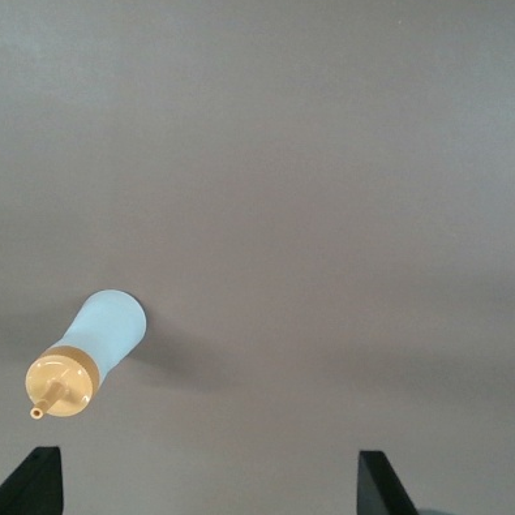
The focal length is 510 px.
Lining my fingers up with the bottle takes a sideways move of twelve centimetres left.
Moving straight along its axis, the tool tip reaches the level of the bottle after twenty-one centimetres.
